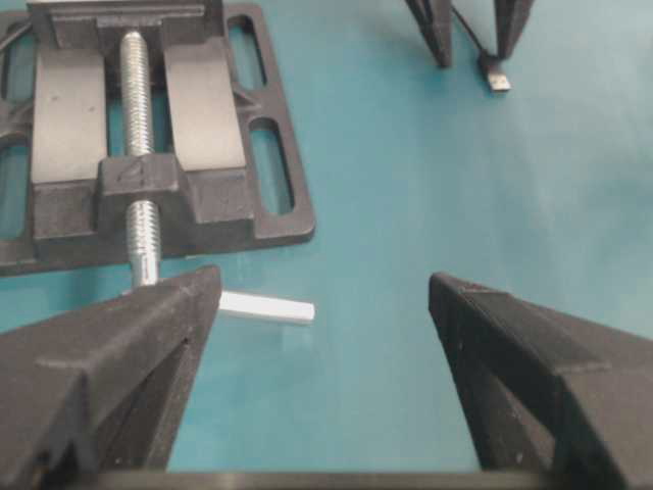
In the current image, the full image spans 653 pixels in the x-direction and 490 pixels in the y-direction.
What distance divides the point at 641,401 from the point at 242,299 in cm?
20.5

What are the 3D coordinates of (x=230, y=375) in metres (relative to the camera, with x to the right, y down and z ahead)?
(-0.039, 0.061, 0.297)

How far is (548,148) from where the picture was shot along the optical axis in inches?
15.75

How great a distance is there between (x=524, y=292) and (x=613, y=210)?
87 mm

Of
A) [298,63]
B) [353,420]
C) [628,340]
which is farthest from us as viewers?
[298,63]

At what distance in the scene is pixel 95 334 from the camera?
103mm

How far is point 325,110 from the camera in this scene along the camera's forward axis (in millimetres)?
397

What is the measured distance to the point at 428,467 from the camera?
0.28m

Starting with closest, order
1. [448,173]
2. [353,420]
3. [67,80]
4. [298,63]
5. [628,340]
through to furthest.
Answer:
1. [628,340]
2. [353,420]
3. [67,80]
4. [448,173]
5. [298,63]

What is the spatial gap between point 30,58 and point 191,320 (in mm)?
317

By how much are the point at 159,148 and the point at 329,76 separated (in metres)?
0.12

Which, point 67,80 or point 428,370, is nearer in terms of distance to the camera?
point 428,370

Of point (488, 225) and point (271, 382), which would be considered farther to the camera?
point (488, 225)

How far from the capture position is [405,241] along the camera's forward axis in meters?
0.35

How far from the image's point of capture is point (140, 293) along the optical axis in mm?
131

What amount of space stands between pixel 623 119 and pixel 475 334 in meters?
0.35

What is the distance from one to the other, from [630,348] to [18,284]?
0.28 m

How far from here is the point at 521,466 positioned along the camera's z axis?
122 millimetres

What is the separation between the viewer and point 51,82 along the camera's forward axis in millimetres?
347

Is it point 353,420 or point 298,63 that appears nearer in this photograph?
point 353,420

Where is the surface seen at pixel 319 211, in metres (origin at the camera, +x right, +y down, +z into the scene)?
(0.003, -0.016, 0.354)

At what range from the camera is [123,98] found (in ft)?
1.07

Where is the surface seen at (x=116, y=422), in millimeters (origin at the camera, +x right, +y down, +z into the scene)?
(-39, 35, 127)
